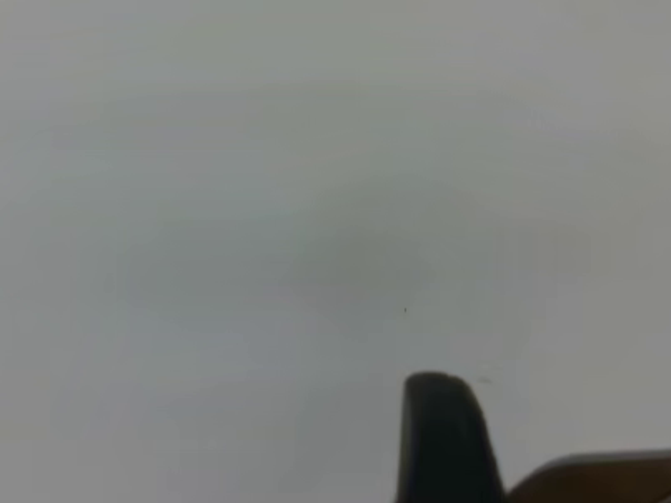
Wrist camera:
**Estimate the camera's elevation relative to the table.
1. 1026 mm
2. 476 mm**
2

